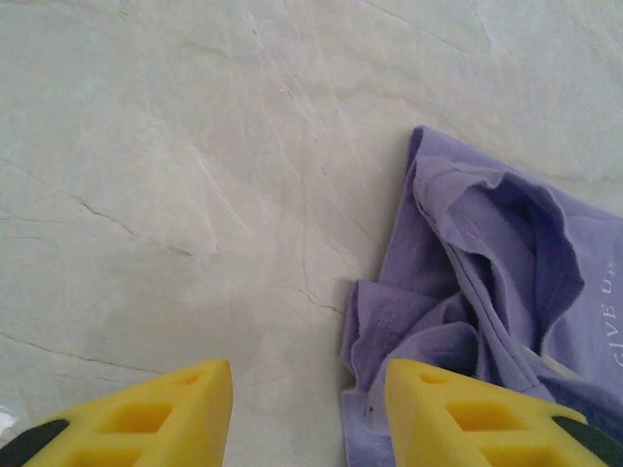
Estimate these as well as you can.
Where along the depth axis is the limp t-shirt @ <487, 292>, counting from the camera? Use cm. 16.0 centimeters
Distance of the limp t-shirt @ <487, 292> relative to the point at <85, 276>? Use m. 0.161 meters
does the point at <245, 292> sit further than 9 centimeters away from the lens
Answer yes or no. yes
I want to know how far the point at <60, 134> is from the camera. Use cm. 14.4 centimeters
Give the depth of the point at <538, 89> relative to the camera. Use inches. 9.6 inches
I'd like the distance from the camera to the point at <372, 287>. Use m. 0.177 meters
